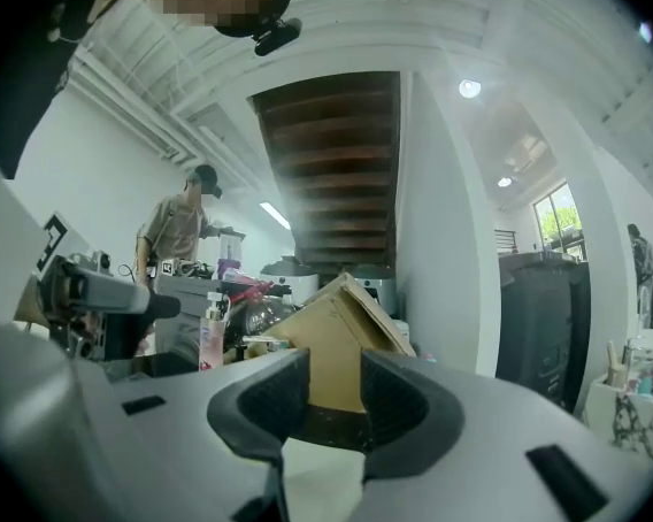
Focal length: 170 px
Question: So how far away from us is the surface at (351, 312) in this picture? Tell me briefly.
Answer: Along the camera's viewing axis, the surface at (351, 312) is 0.336 metres out.

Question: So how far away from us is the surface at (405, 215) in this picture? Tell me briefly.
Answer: Along the camera's viewing axis, the surface at (405, 215) is 1.761 metres out.

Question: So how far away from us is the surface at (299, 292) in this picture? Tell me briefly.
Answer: Along the camera's viewing axis, the surface at (299, 292) is 1.347 metres out.

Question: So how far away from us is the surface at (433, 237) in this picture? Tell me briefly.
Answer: Along the camera's viewing axis, the surface at (433, 237) is 0.952 metres out.

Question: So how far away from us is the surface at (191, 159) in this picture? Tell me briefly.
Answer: Along the camera's viewing axis, the surface at (191, 159) is 1.631 metres out.

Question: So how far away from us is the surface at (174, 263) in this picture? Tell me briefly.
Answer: Along the camera's viewing axis, the surface at (174, 263) is 0.756 metres out.

